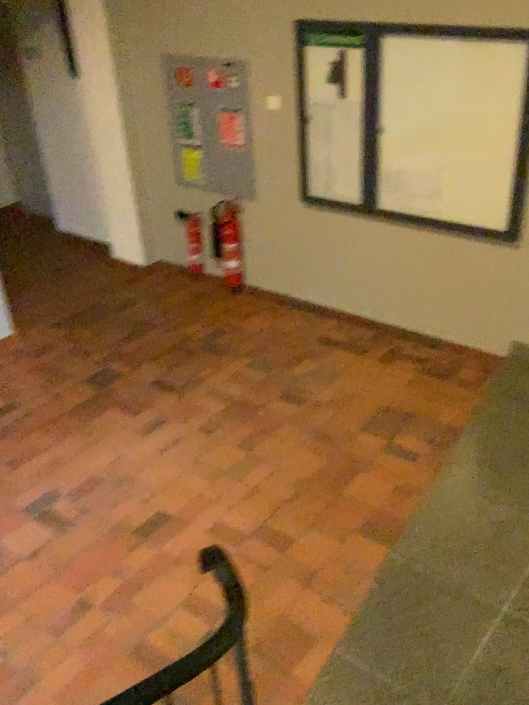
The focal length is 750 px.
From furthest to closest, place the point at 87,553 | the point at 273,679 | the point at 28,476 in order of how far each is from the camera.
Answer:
1. the point at 28,476
2. the point at 87,553
3. the point at 273,679

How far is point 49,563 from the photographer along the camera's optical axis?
3539mm

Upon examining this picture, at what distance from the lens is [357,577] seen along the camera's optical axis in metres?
3.34

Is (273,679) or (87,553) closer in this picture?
(273,679)

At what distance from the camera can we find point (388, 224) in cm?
489

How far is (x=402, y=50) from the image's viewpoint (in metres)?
4.28

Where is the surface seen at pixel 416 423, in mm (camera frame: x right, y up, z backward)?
(871, -410, -4292)

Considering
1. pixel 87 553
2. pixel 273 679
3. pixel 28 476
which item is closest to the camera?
pixel 273 679

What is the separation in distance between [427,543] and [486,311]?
1908 millimetres

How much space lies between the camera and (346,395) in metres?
4.57

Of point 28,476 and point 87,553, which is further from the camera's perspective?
point 28,476

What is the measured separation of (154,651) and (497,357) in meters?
2.82

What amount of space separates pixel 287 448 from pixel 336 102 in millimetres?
2205

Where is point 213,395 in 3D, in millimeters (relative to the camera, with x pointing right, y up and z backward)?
(-317, -273, -4691)

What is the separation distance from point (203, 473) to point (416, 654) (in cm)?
162

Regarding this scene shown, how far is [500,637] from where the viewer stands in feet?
9.34

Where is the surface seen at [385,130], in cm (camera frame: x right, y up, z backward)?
(74, 136, -460)

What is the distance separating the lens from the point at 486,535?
130 inches

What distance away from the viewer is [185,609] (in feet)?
10.7

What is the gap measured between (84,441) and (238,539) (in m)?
1.24

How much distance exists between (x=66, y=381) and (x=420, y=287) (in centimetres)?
240

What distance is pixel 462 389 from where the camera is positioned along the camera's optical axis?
454cm
